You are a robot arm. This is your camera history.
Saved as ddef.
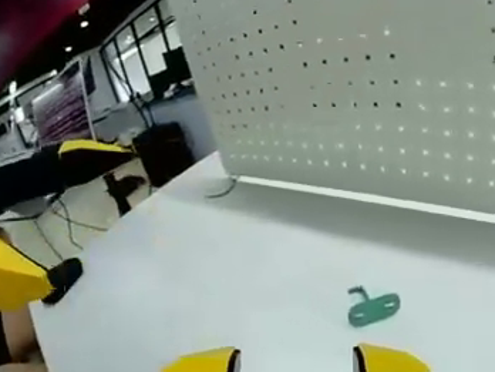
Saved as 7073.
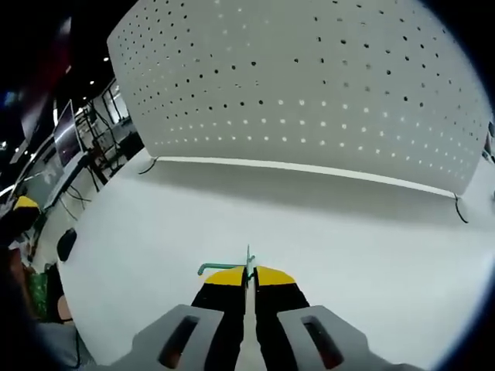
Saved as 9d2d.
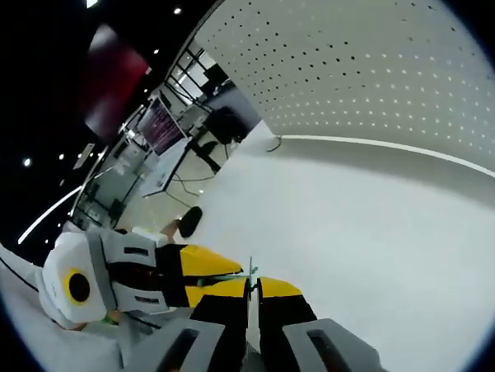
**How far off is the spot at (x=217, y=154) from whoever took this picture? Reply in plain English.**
The spot at (x=217, y=154) appears at a camera distance of 114.1 inches.

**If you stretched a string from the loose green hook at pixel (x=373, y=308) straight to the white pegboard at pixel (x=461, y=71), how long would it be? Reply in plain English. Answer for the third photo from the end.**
Measured point to point, the loose green hook at pixel (x=373, y=308) and the white pegboard at pixel (x=461, y=71) are 8.8 inches apart.

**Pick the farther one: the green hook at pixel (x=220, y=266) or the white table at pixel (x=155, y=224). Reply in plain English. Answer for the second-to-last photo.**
In terms of distance to the camera, between the green hook at pixel (x=220, y=266) and the white table at pixel (x=155, y=224) the larger belongs to the white table.

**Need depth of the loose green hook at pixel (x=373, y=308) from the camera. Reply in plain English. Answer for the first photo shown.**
The loose green hook at pixel (x=373, y=308) lies at roughly 8.2 inches from the camera.

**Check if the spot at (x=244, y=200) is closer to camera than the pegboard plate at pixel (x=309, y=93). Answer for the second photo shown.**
nope

